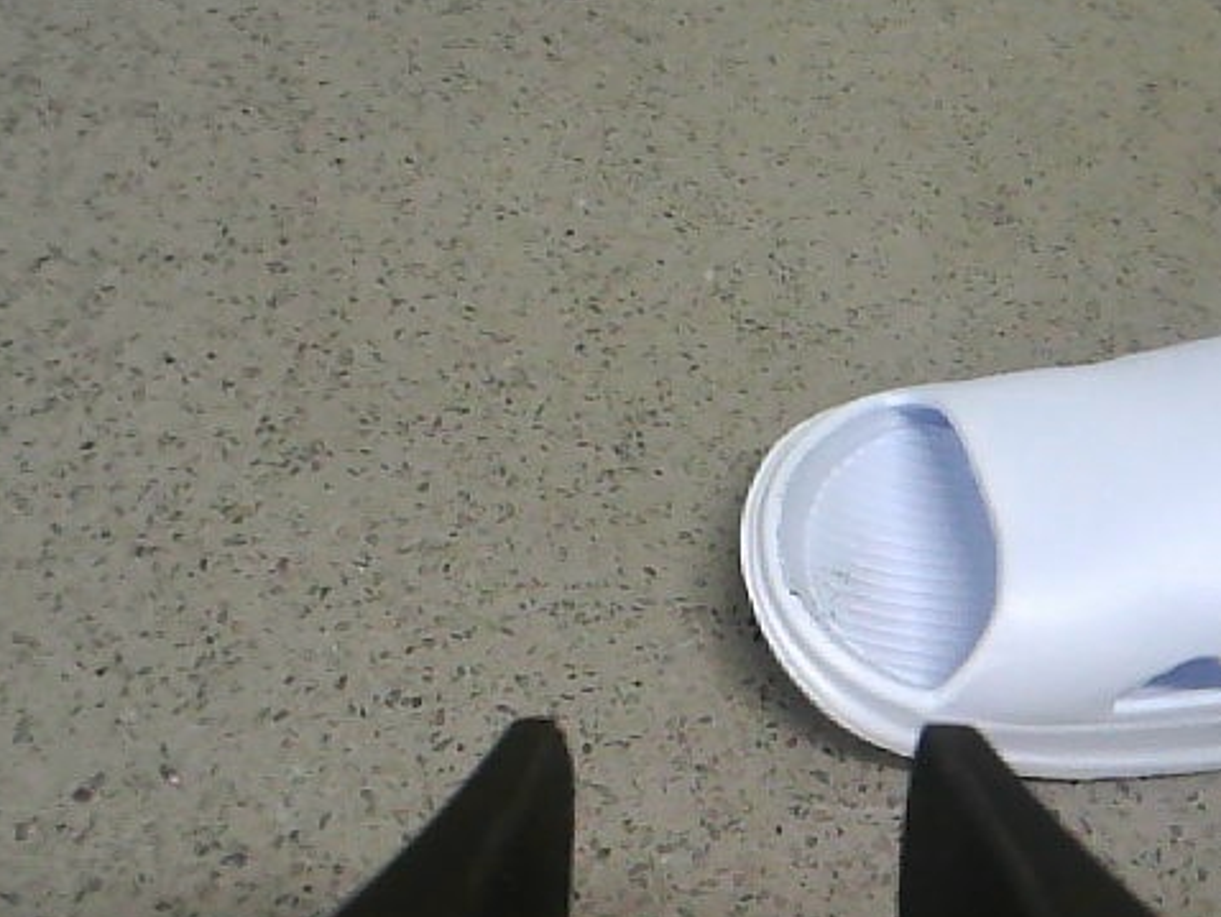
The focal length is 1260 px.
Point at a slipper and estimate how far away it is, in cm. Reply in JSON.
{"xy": [1160, 560], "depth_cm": 25.3}
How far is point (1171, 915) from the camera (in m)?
0.260
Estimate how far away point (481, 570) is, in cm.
27.9
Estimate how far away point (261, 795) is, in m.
0.243
